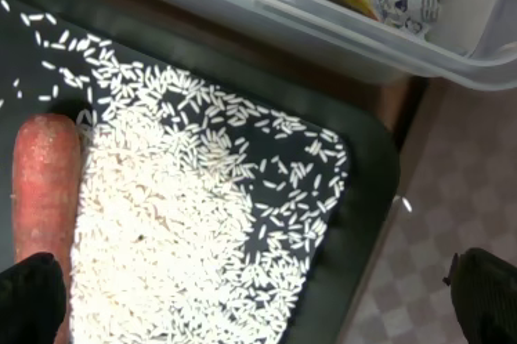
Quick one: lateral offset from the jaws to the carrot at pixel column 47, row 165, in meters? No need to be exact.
0.09 meters to the left or so.

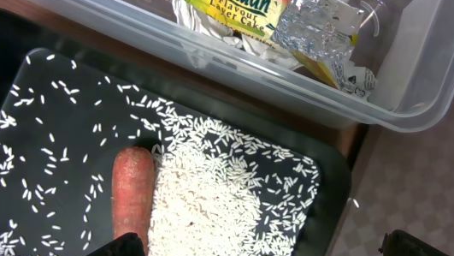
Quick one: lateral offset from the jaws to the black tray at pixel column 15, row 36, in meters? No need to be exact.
0.18 meters to the left or so.

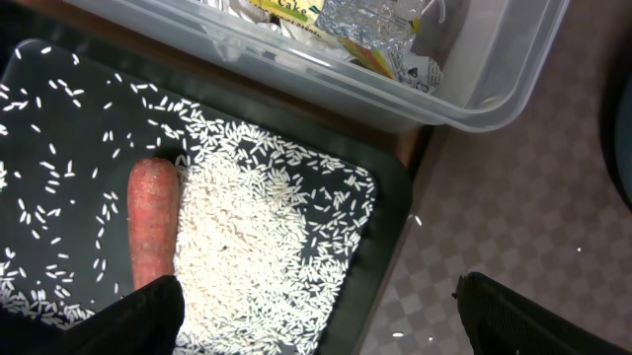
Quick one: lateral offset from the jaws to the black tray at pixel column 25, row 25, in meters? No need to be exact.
0.18 meters to the left or so.

